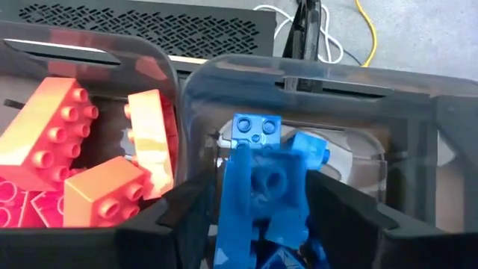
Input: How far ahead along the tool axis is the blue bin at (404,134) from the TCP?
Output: 5.1 centimeters
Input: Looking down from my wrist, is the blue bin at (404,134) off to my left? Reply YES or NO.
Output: NO
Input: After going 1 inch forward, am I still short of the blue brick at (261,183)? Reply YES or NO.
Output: NO
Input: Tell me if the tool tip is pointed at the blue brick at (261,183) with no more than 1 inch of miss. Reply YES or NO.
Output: YES
